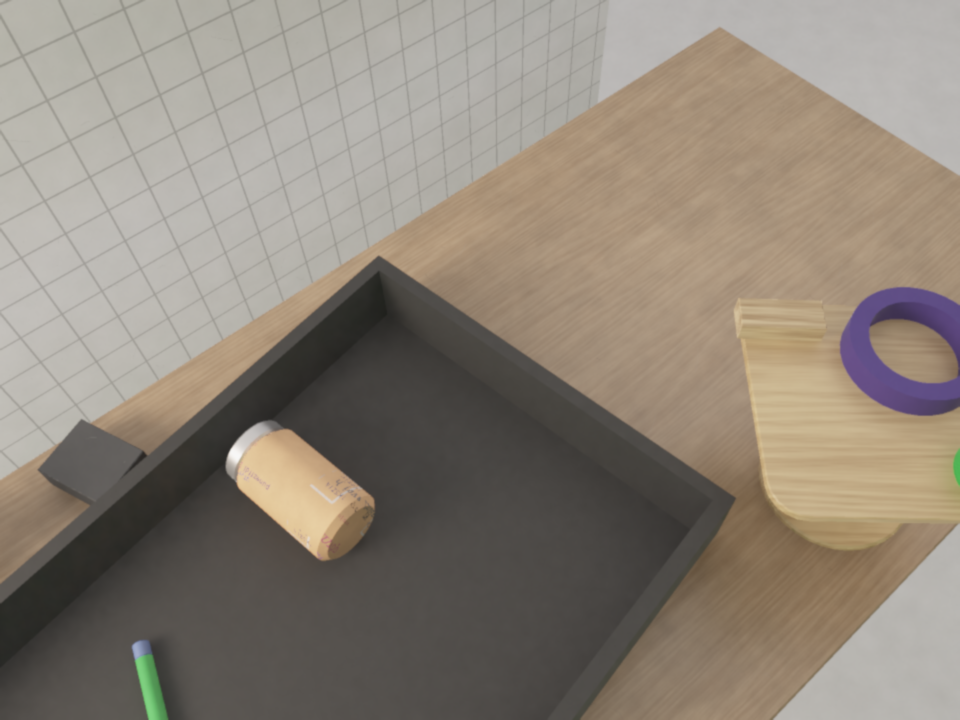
Are the camera and the spot at (441, 126) separated by more than 3000 millimeters? Reply YES or NO.
Answer: NO
The box at (89, 462) is how far from the camera? [mm]
Answer: around 783 millimeters
What's the depth of the jar at (300, 489) in this frame? [mm]
Answer: around 725 millimeters
